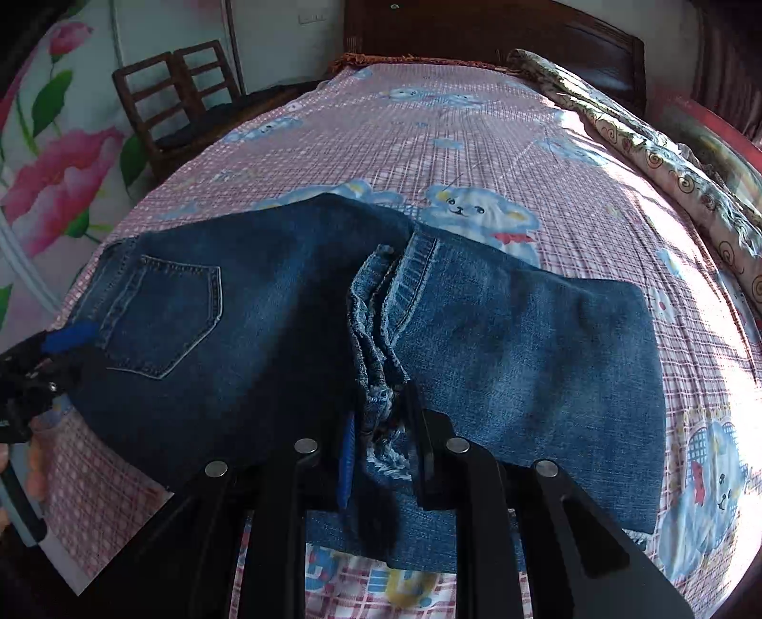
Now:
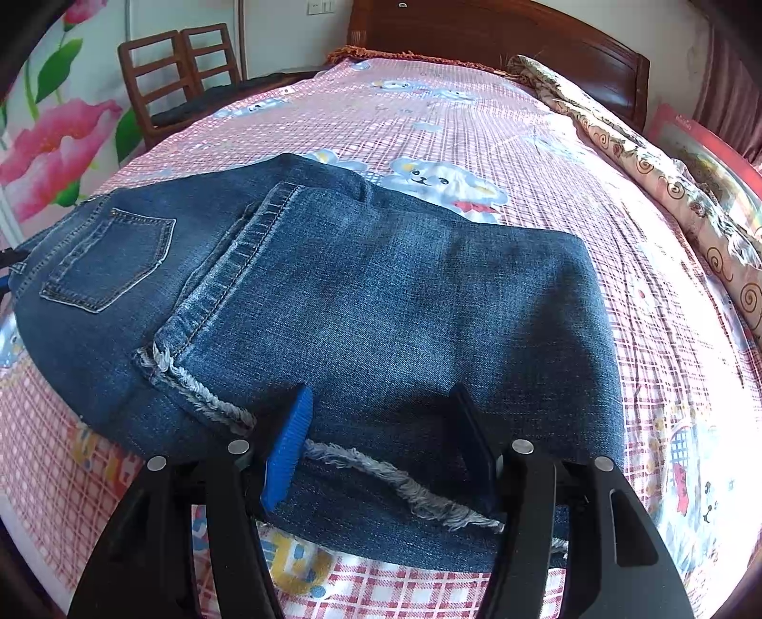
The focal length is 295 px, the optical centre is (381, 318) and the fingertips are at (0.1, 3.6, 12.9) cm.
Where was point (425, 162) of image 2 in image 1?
[457, 188]
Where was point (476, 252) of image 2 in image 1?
[543, 303]
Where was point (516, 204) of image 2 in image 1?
[547, 227]
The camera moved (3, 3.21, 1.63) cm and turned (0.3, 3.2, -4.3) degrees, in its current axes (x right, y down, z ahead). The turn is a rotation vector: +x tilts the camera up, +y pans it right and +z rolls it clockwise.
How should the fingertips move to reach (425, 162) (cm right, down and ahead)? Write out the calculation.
Same point in image 1: (457, 188)
Lens distortion: too large to triangulate
Estimated depth ≈ 28.1 cm
Right of the camera ≈ 4.7 cm
Down from the camera ≈ -16.7 cm
From the fingertips = (right, down, depth) − fingertips = (4.7, -16.7, 28.1) − (0.1, 3.6, 12.9) = (4.6, -20.3, 15.2) cm
Would closing now pinch that exact spot? no
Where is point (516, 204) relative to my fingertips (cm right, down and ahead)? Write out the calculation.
Same point in image 1: (547, 227)
Lens distortion: too large to triangulate
Estimated depth ≈ 24.9 cm
Right of the camera ≈ 13.0 cm
Down from the camera ≈ -11.1 cm
From the fingertips = (right, down, depth) − fingertips = (13.0, -11.1, 24.9) − (0.1, 3.6, 12.9) = (12.9, -14.7, 12.0) cm
Would closing now pinch that exact spot? no
